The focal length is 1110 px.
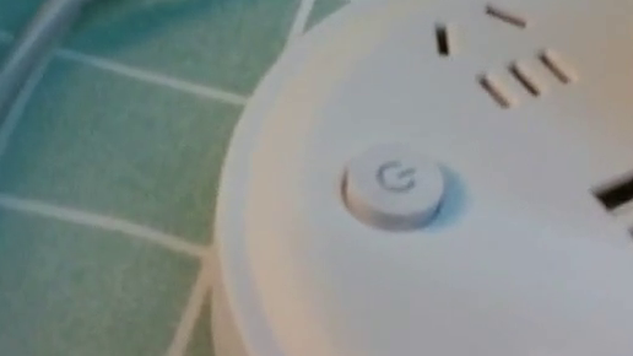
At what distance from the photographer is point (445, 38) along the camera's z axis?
7.85 inches

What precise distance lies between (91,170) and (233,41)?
45 millimetres

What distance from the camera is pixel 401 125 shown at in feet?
0.599

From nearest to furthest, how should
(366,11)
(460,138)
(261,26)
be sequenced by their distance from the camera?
1. (460,138)
2. (366,11)
3. (261,26)

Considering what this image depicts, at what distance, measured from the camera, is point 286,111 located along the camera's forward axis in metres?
0.186

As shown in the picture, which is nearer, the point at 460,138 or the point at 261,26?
the point at 460,138

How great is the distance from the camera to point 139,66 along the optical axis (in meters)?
0.230

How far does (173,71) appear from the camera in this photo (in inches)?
9.06

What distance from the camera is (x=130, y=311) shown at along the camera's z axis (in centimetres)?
19.3

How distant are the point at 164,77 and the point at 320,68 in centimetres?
4.8

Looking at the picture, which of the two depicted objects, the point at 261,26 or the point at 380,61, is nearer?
the point at 380,61

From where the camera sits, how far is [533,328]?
16.0 centimetres

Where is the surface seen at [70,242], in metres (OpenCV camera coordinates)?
(-0.045, 0.012, 0.201)

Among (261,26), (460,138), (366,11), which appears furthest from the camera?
(261,26)

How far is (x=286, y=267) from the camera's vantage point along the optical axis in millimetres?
166

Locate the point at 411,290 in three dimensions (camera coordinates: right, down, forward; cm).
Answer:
(1.4, 1.6, 16.3)

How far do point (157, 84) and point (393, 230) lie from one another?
78 millimetres

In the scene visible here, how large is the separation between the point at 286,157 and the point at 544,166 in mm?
41

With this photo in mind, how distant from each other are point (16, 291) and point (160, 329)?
0.087 feet

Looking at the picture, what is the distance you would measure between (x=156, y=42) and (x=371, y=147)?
0.250 feet

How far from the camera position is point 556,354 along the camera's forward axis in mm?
158

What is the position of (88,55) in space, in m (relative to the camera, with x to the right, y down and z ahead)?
(-0.048, -0.026, 0.231)
